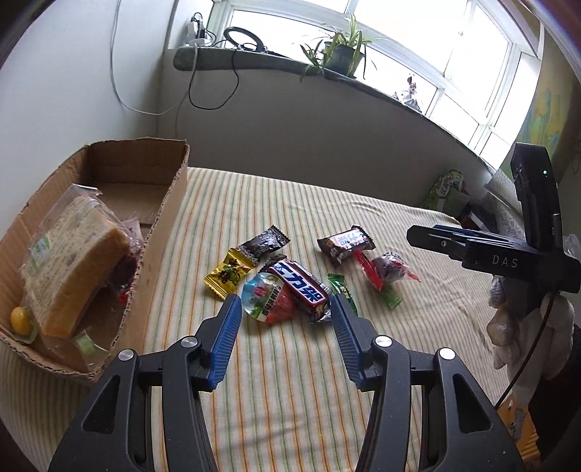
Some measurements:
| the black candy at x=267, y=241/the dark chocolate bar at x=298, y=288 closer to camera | the dark chocolate bar |
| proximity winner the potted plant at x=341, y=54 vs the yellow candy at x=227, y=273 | the yellow candy |
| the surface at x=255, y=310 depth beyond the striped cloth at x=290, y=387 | 27 mm |
